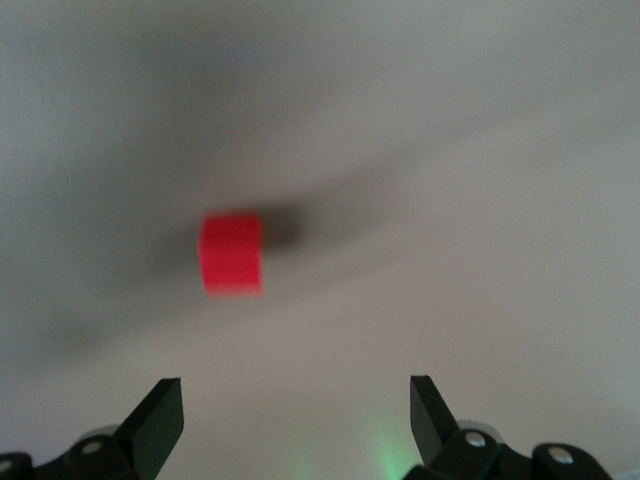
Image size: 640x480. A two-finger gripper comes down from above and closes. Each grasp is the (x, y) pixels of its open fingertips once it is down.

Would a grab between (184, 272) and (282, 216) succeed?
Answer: Yes

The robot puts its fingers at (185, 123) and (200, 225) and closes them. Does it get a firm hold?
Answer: No

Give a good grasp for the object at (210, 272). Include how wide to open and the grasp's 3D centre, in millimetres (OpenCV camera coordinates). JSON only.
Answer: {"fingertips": [[187, 250], [279, 246]], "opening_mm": 58, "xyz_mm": [-56, 4, 244]}

